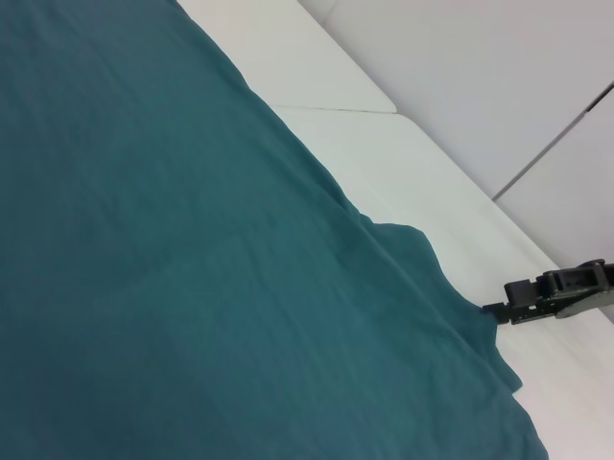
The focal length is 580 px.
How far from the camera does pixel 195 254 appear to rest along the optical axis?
37.0cm

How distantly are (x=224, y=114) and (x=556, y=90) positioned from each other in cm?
42.8

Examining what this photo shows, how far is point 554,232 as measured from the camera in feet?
2.481

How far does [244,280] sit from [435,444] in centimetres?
16.0

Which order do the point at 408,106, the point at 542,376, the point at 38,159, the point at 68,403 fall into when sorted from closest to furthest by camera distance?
the point at 68,403, the point at 38,159, the point at 542,376, the point at 408,106

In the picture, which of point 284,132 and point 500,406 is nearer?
point 500,406

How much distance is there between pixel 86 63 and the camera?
0.449m

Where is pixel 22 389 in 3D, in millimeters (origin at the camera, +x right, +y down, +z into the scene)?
(-117, 66, 248)

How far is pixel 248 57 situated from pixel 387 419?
43.5 cm

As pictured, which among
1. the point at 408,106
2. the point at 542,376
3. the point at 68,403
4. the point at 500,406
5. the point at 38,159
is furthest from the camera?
the point at 408,106

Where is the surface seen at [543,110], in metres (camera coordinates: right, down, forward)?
(0.299, -0.152, 0.728)

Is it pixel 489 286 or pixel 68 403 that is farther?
pixel 489 286

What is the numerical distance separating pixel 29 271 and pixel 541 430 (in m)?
0.389

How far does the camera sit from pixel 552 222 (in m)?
0.755

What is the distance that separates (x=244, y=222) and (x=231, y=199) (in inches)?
0.92

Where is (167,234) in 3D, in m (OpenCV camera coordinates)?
(-0.084, 0.000, 0.368)

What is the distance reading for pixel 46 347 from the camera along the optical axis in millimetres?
268

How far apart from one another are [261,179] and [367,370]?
0.181 m

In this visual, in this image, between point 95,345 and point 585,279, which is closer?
point 95,345

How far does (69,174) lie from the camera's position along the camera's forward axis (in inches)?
13.94

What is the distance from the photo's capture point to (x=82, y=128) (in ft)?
1.283

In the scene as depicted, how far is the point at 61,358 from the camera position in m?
0.268

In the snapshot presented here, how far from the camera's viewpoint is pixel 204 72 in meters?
0.557
